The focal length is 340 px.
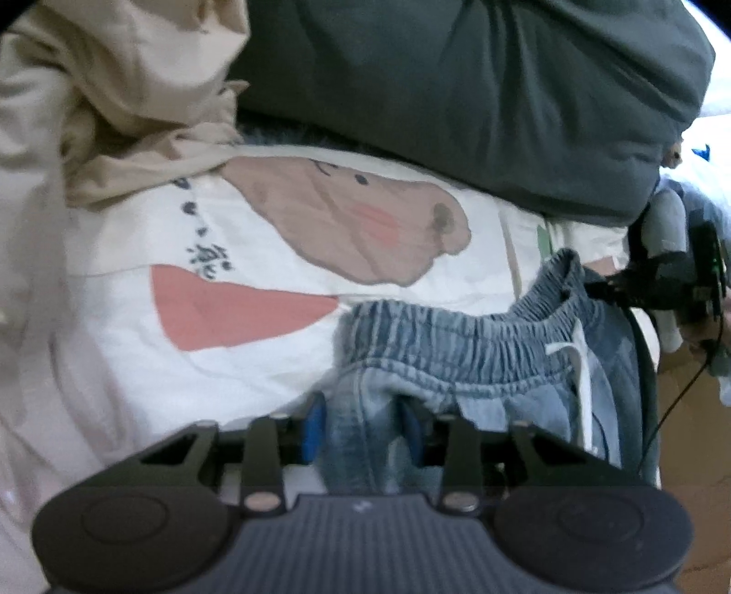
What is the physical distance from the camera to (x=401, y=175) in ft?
0.88

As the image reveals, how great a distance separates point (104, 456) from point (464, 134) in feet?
1.04

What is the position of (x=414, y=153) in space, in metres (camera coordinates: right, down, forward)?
(0.043, -0.141, 0.270)

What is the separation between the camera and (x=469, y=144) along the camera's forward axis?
0.26 metres

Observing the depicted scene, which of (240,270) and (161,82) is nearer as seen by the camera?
(161,82)

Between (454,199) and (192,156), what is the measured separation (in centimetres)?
22.9

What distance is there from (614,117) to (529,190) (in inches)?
5.75

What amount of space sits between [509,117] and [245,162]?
0.23m

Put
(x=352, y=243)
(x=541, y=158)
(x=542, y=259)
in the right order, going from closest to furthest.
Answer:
1. (x=352, y=243)
2. (x=541, y=158)
3. (x=542, y=259)

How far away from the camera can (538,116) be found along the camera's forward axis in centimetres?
24.4

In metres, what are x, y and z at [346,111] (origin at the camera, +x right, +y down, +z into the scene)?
(-0.014, -0.148, 0.215)

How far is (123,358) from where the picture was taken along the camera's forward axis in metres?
0.10

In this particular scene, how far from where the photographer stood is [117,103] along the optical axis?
8.4cm

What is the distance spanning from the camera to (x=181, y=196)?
0.14 m

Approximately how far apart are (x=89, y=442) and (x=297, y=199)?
169 mm

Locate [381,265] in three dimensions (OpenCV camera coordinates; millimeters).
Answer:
(10, -31, 211)

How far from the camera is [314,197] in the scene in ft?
0.66

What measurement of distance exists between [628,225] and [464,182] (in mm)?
325

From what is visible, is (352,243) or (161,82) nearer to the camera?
(161,82)

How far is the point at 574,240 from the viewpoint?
385 mm

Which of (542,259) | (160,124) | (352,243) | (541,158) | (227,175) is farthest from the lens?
(542,259)

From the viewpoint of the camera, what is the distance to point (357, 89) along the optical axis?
195mm

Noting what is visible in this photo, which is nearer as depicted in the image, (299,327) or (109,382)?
(109,382)
